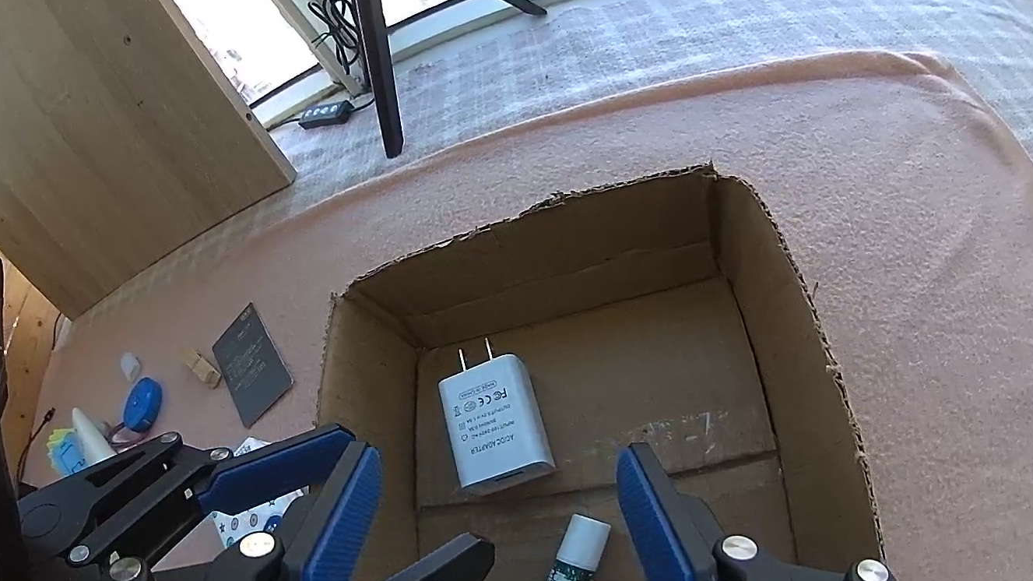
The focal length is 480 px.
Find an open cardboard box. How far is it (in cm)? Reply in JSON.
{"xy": [573, 270], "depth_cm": 19.8}
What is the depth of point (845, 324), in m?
0.168
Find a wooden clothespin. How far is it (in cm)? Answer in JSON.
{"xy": [203, 367], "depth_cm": 30.6}
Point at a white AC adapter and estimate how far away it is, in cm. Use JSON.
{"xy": [495, 426], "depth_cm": 17.9}
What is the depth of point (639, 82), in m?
0.279
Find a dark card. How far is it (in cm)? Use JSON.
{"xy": [254, 371], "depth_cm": 29.5}
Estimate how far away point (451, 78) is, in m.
0.367
